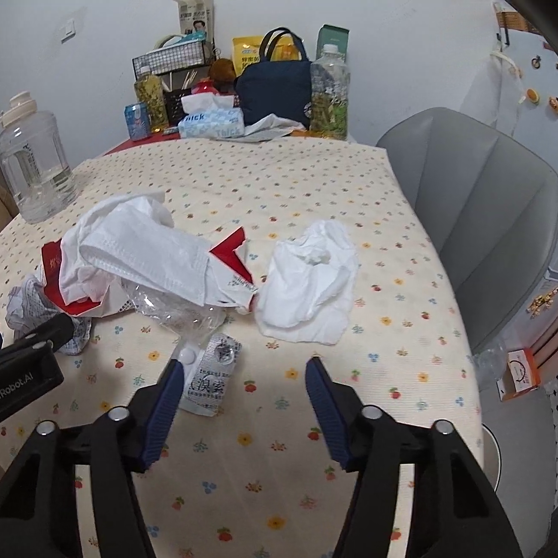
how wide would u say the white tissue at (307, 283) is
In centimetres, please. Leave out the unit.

6.7

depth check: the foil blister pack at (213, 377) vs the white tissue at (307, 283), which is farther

white tissue

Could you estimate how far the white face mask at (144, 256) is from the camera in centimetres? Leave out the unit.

13.6

